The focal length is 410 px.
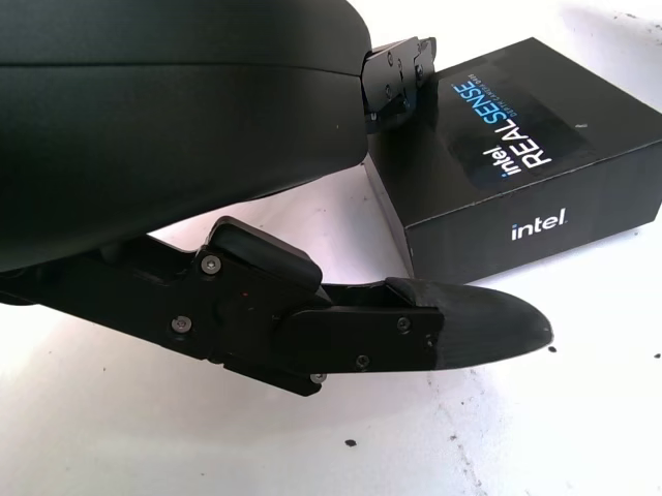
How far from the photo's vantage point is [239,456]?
139 millimetres

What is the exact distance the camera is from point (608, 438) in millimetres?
116

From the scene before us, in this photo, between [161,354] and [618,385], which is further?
[161,354]

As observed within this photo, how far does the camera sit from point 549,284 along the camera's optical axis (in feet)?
0.486

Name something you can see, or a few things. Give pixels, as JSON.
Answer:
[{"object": "box", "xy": [517, 156]}]

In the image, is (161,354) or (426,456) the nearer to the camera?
(426,456)

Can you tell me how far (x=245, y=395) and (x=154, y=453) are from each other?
39mm

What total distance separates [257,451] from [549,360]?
0.103 metres

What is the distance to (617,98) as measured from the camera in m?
0.138

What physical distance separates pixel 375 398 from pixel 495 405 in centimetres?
3.9

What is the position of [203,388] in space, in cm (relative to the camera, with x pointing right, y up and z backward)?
(-5.0, -5.7, -15.9)

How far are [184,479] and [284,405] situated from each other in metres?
0.042

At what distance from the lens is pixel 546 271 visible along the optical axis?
0.151 metres

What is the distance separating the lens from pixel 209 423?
0.150m

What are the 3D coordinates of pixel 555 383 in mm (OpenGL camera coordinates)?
(72, -45, -128)

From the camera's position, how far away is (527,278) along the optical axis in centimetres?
15.2

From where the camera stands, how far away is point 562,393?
126 mm
